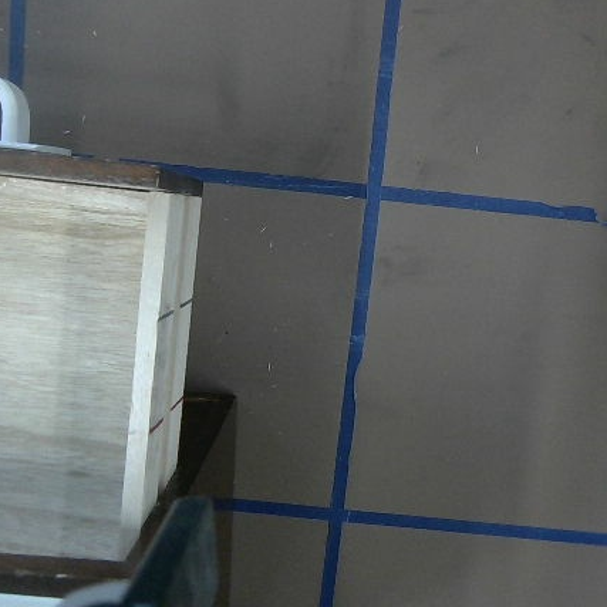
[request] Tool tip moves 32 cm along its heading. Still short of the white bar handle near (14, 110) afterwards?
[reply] No.
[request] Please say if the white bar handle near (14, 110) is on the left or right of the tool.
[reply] left
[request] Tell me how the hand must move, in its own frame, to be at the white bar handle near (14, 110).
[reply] Left: 16.9 cm, up: 11.4 cm and forward: 14.6 cm.
